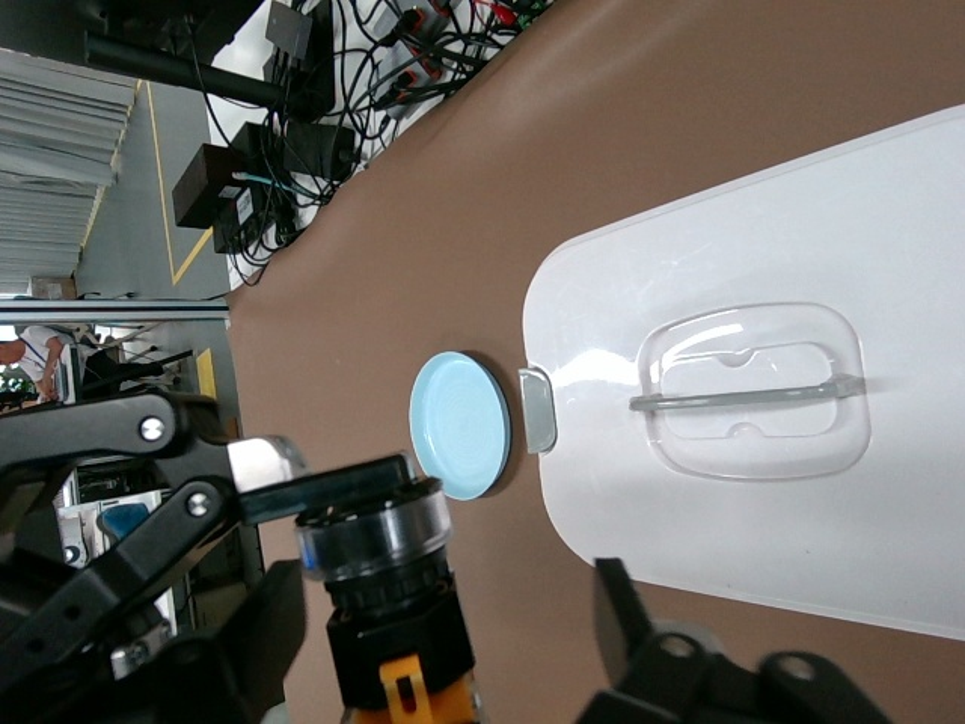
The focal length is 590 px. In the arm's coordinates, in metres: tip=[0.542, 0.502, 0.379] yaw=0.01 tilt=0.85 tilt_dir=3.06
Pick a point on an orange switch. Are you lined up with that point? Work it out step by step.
Orange switch: at (398, 687)
Where the gripper would land, going straight down: (777, 456)
Gap right in the picture ≈ 0.032 m, after correcting for the viewing angle (in raw pixels, the point is left of the landing spot)
Gap up in the picture ≈ -0.002 m
Picture right, in the arm's axes = (cos(yaw), sin(yaw)) = (cos(0.01), sin(0.01)) = (1.000, 0.010)
Picture up, in the arm's axes = (-sin(yaw), cos(yaw)) = (-0.010, 1.000)
Move = gap right × picture right + gap up × picture up = 0.032 × (1.000, 0.010) + (-0.002) × (-0.010, 1.000) = (0.032, -0.002) m
Goal = tip + move = (0.542, 0.502) + (0.032, -0.002) = (0.574, 0.500) m
Distance to move = √(0.032² + (-0.002)²) = 0.032 m
Lined up (within 0.02 m)? 0.032 ≥ 0.02, so no
